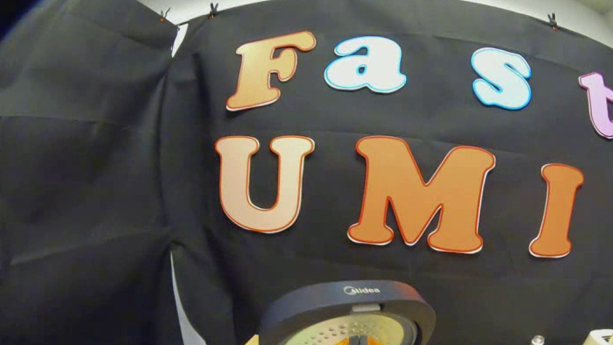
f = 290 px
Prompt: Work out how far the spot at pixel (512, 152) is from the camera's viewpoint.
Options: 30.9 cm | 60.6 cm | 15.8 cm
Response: 60.6 cm

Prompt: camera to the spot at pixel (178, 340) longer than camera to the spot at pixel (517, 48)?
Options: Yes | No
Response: Yes

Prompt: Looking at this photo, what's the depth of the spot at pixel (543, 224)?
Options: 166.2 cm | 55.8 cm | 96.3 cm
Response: 55.8 cm

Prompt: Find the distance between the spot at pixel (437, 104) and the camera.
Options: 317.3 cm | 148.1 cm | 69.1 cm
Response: 69.1 cm

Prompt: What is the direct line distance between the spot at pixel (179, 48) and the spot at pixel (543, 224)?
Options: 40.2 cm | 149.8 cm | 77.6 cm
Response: 149.8 cm

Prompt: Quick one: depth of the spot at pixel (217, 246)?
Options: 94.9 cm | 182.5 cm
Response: 94.9 cm

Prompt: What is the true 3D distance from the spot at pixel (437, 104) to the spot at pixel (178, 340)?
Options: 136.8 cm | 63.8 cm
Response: 136.8 cm

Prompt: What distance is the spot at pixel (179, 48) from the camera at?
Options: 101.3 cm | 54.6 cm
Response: 101.3 cm

